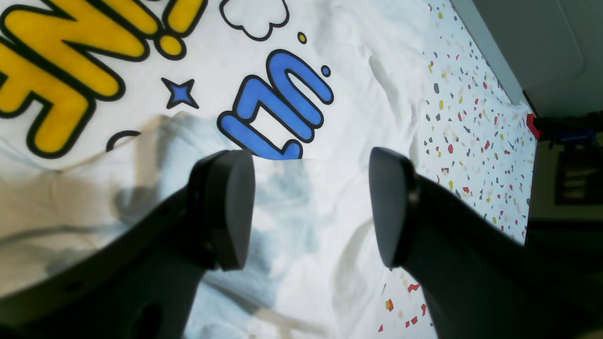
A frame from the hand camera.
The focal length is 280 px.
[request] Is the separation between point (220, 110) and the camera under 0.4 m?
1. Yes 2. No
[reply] 1. Yes
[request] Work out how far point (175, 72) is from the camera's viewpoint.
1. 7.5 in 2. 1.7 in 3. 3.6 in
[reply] 1. 7.5 in
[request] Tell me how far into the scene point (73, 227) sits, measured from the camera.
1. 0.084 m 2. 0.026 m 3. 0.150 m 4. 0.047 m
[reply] 3. 0.150 m
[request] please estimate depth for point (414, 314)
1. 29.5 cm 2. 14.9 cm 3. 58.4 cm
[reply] 1. 29.5 cm
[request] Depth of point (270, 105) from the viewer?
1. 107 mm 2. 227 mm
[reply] 2. 227 mm
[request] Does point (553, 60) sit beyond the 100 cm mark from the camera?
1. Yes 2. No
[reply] 2. No
